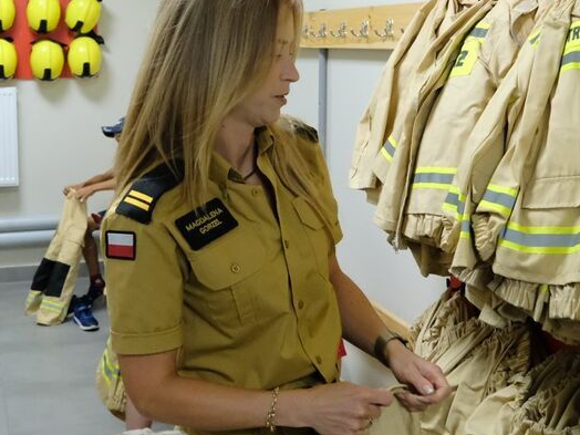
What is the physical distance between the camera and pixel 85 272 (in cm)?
624

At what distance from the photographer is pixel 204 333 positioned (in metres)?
1.40

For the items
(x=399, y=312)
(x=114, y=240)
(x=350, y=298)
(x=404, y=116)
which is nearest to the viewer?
(x=114, y=240)

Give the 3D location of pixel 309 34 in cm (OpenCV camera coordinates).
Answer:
(8, -79, 379)

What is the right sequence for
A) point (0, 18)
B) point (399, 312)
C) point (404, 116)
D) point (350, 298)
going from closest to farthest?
point (350, 298), point (404, 116), point (399, 312), point (0, 18)

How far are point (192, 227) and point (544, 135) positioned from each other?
2.74 feet

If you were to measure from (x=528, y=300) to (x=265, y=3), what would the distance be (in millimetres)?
861

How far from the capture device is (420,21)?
247 cm

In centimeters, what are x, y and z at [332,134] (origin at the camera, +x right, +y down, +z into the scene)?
(18, -35, 377)

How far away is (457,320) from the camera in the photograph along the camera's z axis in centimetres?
243

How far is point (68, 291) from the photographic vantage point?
3.62 m

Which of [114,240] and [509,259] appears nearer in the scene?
[114,240]

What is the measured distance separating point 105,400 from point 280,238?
1.64m

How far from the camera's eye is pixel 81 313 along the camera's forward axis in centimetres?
533

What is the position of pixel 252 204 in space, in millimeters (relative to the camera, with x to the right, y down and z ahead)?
(-60, -22, 1407)

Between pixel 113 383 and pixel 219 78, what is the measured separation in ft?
5.65

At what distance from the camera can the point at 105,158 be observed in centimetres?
658

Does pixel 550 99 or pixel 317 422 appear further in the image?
pixel 550 99

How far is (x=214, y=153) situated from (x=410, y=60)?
3.78ft

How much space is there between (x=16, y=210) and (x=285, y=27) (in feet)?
17.9

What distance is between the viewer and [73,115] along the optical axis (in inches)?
252

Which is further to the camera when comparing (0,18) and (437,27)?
(0,18)

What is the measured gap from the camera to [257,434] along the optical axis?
1.42 meters
